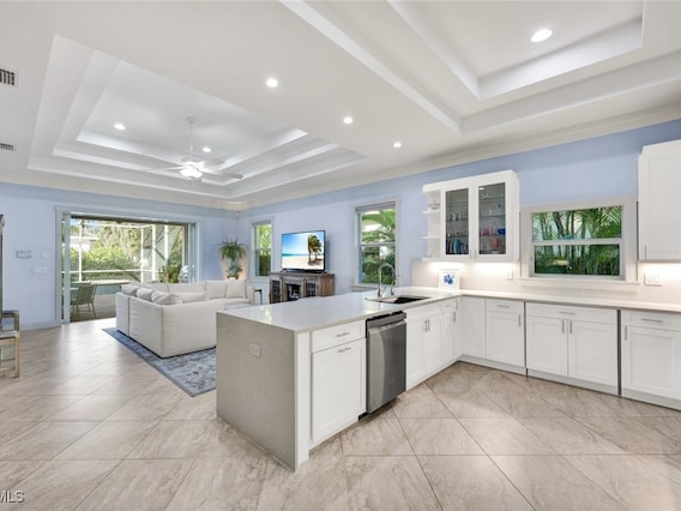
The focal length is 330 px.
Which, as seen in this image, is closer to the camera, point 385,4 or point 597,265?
point 385,4

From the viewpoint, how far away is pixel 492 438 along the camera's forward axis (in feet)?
8.07

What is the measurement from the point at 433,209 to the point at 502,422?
9.41ft

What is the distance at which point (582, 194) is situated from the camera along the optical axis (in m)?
3.83

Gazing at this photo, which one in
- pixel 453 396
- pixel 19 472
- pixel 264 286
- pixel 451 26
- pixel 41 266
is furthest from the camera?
pixel 264 286

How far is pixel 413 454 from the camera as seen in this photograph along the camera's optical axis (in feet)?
7.36

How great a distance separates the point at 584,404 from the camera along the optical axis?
303cm

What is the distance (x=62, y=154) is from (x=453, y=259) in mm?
6463

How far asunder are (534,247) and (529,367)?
1446 mm

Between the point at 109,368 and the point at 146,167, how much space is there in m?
4.01

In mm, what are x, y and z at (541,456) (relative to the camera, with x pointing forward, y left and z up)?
(2253, -1339, -1347)

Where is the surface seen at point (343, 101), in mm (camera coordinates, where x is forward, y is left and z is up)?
(3128, -19, 1480)

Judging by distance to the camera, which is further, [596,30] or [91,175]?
[91,175]

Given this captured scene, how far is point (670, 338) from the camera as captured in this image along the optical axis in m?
2.92

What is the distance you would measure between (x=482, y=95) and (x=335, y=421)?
344 centimetres

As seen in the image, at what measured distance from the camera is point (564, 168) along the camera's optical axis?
394 cm

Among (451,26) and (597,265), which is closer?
(451,26)

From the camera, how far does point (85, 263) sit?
8.74 m

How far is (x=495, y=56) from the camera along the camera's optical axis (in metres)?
3.07

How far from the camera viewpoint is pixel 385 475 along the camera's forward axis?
2.02m

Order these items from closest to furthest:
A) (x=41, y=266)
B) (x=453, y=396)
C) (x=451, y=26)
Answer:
(x=451, y=26), (x=453, y=396), (x=41, y=266)

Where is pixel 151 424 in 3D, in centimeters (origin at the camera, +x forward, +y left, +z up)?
(252, 151, -135)

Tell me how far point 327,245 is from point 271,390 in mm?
4572
